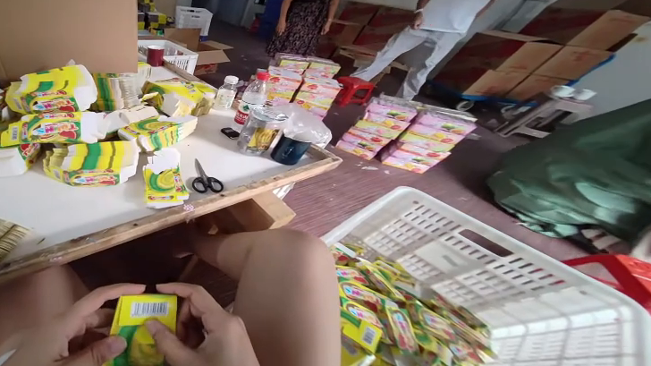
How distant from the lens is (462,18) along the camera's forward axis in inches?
105.87

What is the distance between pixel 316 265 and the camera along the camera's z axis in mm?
416

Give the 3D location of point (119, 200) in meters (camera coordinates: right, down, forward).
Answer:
(-0.351, 0.062, 0.437)

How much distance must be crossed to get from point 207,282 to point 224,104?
76.8 cm

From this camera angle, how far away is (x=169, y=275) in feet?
3.121

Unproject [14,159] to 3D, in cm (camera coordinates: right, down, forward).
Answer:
(-51.6, -3.4, 32.1)

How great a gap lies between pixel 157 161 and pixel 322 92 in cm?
165.9

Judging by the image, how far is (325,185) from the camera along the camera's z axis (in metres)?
1.848

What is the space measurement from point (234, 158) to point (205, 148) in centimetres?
7.8

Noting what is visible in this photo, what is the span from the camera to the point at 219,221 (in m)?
0.725

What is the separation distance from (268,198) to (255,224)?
8.5cm

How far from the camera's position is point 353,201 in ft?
5.969

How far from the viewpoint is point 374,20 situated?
4.149 metres

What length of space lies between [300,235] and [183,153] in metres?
0.368

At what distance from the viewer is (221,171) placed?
0.626 meters

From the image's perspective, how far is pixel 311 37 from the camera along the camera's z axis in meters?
2.641

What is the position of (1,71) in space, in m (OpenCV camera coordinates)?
(-0.695, -0.325, 0.358)

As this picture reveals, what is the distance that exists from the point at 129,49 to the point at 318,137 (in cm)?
57.3
